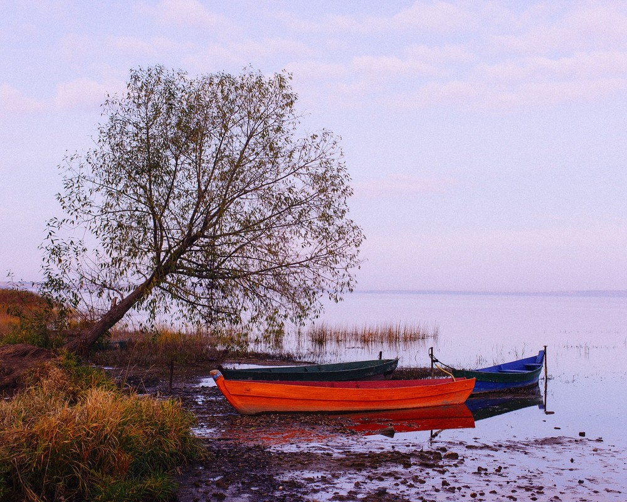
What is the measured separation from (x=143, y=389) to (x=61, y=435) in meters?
8.87

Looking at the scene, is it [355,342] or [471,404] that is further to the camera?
[355,342]

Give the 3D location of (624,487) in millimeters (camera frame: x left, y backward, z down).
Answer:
(-4956, -9312, 3776)

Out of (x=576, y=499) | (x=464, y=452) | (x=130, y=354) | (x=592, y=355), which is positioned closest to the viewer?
(x=576, y=499)

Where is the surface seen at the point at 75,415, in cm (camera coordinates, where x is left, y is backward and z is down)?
(313, -767, 215)

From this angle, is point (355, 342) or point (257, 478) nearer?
point (257, 478)

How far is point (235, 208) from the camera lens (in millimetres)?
15266

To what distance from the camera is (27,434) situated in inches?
287

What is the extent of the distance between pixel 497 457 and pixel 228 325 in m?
7.53

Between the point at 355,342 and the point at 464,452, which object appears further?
the point at 355,342

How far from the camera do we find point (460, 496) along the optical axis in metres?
8.30

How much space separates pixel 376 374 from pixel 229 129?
8.60 meters

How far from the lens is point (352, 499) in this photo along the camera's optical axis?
793 cm

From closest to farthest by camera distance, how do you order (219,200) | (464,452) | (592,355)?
1. (464,452)
2. (219,200)
3. (592,355)

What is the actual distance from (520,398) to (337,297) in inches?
295

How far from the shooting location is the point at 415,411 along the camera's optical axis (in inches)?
614

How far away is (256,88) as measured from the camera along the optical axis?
51.1 feet

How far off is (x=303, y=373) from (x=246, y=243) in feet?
13.1

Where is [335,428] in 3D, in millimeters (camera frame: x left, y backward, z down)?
(-487, -13141, 4002)

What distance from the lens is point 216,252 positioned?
15.1 meters

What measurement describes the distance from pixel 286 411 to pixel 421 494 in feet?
21.8

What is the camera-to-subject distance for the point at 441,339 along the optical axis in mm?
39562

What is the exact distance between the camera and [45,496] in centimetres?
703
